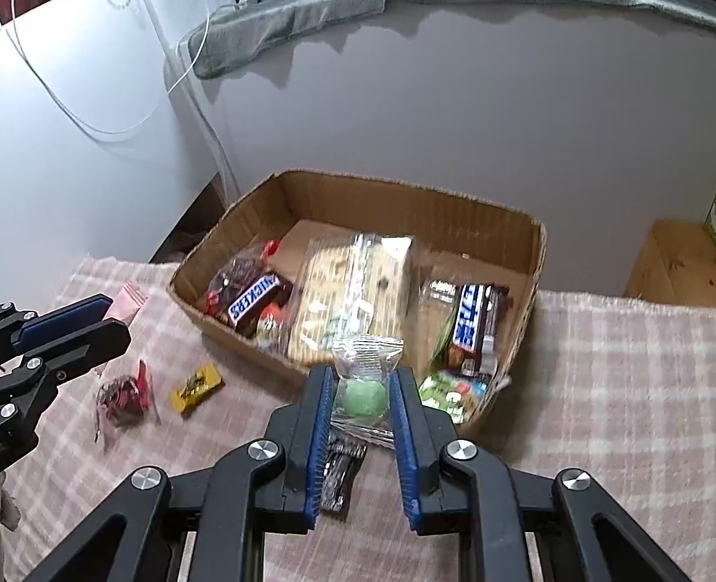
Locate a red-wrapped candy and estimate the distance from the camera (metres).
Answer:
(123, 397), 0.264 metres

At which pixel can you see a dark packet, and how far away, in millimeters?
(342,462), 223 millimeters

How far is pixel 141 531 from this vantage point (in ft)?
0.158

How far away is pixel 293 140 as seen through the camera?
2.321ft

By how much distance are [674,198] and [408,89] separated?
0.569 meters

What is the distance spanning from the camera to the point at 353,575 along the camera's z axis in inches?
7.10

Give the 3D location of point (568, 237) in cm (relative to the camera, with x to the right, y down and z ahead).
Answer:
(44.1, -10.9, 70.6)

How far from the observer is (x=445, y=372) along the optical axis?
23.7 centimetres

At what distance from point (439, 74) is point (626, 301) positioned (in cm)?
46.4

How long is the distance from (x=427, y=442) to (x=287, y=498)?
0.033 metres

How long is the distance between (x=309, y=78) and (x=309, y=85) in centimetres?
1.4

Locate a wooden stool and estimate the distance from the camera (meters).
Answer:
[682,261], 0.535 meters

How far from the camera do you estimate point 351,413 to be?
0.123 m

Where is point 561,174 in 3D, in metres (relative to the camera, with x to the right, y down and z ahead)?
(0.375, -0.211, 0.606)

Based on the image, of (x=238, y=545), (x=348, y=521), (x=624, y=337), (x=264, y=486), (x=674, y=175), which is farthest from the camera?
(x=674, y=175)

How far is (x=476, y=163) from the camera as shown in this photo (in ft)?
2.111

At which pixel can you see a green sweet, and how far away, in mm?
[364,394], 121 mm

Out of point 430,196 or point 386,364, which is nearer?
point 386,364

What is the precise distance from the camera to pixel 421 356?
0.828 ft

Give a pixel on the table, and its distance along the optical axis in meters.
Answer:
[632,385], 0.212 meters

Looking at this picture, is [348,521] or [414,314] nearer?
[348,521]

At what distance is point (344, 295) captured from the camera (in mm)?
269

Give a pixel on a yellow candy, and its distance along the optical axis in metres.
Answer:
(197, 388), 0.280 metres
